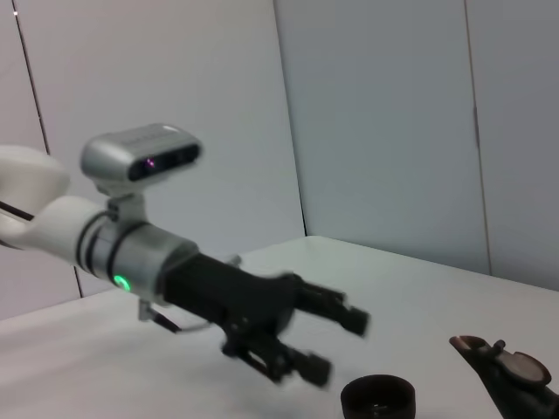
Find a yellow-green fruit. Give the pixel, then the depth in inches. Not found.
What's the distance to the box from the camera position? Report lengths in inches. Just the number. Not in this picture.
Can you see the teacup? Yes.
